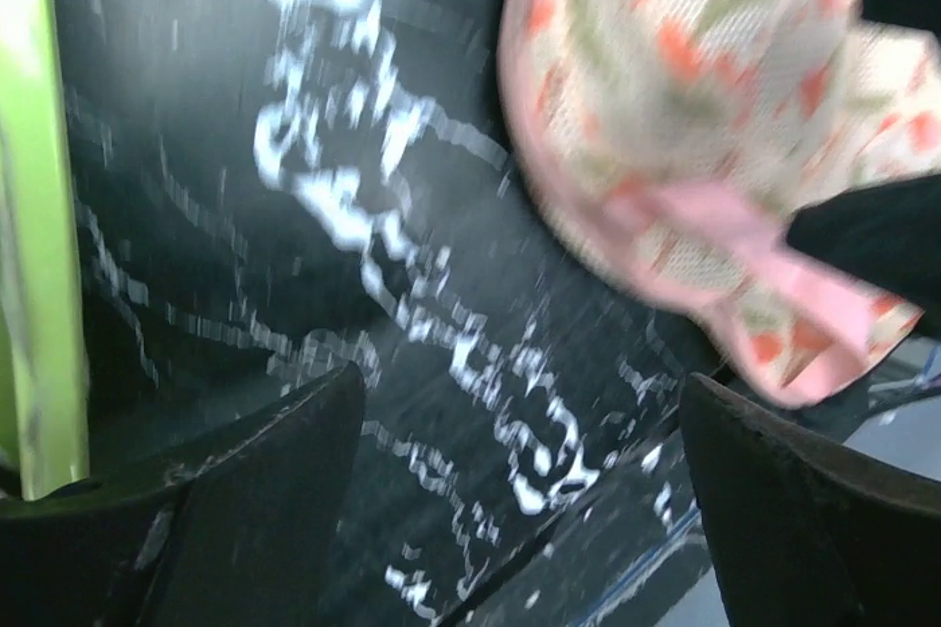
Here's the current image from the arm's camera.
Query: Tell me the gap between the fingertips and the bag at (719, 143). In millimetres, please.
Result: Approx. 114mm.
